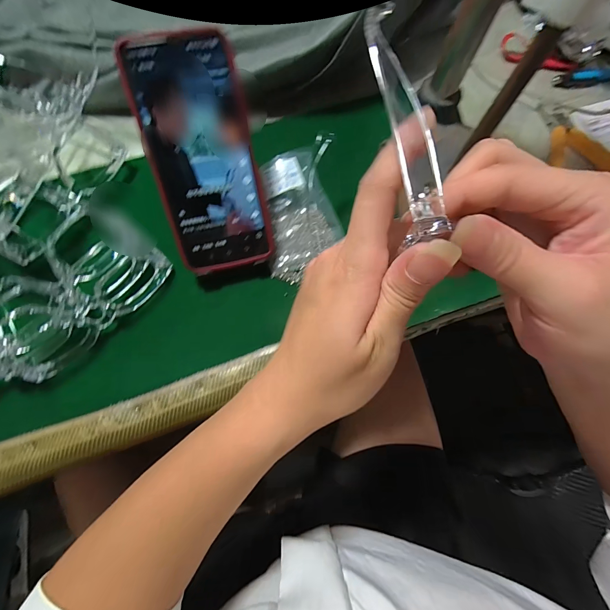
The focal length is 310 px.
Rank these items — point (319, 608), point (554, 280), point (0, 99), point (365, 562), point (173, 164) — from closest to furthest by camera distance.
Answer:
point (554, 280), point (319, 608), point (365, 562), point (173, 164), point (0, 99)

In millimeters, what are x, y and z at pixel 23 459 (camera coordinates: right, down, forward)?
(-218, 120, 244)

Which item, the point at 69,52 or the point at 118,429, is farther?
the point at 69,52

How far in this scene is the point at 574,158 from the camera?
35.5 cm

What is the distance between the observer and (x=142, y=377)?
0.288 m

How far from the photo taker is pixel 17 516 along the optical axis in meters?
0.586

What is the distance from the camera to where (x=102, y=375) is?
10.98 inches

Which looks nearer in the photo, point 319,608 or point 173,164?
point 319,608

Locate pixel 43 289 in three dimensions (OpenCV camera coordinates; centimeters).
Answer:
(-20.8, -1.2, 25.0)

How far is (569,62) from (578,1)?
322 millimetres

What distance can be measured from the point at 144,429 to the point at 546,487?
724mm

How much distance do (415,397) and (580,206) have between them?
0.359m

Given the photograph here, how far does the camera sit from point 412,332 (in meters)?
0.294

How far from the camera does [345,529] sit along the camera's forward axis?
0.283 m

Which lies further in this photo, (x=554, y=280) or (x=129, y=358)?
(x=129, y=358)

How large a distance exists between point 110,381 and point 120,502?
0.396 ft

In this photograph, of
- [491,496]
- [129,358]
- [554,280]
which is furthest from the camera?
[491,496]

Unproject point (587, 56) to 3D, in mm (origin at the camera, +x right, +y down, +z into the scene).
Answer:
(342, -300, 380)

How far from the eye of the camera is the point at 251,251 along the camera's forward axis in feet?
0.933

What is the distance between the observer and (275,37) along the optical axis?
12.86 inches

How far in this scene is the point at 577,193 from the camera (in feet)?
0.410

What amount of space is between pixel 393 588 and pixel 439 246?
0.670 feet

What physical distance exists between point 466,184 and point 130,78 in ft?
0.798
